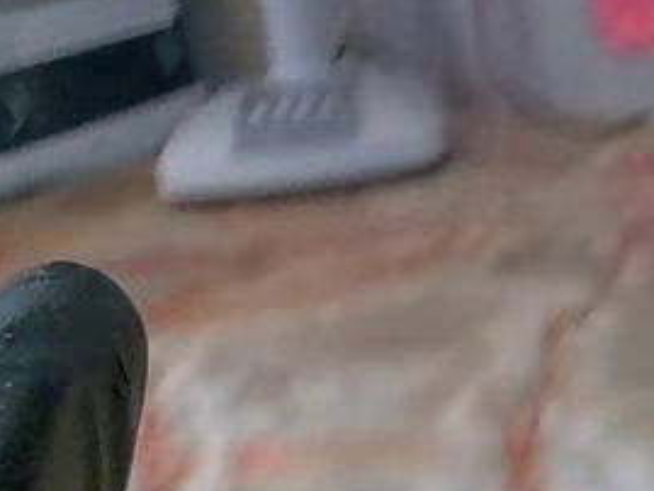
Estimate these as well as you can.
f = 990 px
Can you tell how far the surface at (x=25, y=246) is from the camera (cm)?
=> Close to 66.5 cm.
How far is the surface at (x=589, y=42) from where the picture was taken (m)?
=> That's 0.819 m.
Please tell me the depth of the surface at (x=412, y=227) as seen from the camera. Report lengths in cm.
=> It's about 59.5 cm away.
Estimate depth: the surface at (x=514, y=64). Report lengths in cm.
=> Approximately 86.6 cm.
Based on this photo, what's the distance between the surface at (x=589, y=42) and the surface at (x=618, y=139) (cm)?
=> That's roughly 15.1 cm.
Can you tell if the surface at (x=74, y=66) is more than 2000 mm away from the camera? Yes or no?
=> No.
